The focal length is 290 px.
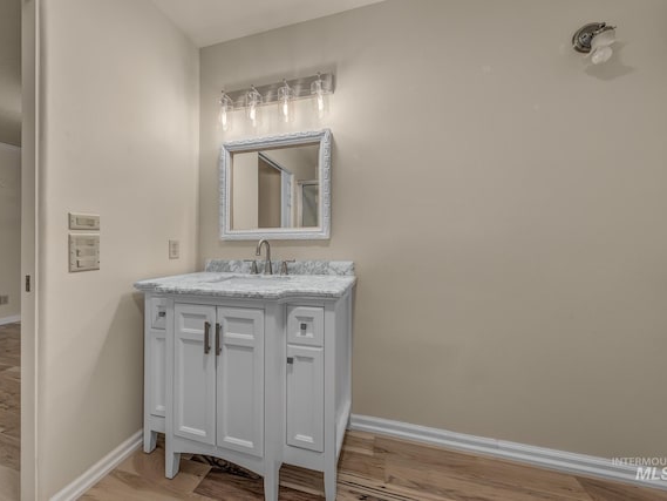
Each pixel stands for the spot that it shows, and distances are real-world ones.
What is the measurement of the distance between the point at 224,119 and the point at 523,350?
213 cm

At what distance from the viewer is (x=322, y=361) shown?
1.19 m

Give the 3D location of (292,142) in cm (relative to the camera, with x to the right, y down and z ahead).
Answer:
(-25, -64, 173)

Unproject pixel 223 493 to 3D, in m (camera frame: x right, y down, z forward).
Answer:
(-0.48, 1.05, 1.24)

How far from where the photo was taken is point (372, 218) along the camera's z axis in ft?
5.40

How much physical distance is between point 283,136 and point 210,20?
84 centimetres

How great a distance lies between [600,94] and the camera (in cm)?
136

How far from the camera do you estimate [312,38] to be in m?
1.73

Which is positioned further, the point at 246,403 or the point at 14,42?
the point at 14,42

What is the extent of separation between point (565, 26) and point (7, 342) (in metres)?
5.27

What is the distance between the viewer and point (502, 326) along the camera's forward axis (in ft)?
4.86

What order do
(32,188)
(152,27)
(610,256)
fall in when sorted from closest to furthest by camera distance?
(32,188)
(610,256)
(152,27)

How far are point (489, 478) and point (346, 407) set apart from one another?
0.70 m

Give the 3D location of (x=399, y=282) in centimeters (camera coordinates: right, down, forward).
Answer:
(36, 17, 161)

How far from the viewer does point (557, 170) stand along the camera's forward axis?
1408 millimetres

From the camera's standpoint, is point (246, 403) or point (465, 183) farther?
point (465, 183)

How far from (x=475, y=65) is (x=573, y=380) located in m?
1.61

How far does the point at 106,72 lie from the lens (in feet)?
4.40

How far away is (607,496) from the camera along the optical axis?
4.16 ft

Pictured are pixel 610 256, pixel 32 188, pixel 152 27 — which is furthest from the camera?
pixel 152 27

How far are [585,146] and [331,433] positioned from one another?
1704 millimetres

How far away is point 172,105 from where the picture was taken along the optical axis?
1.74 m
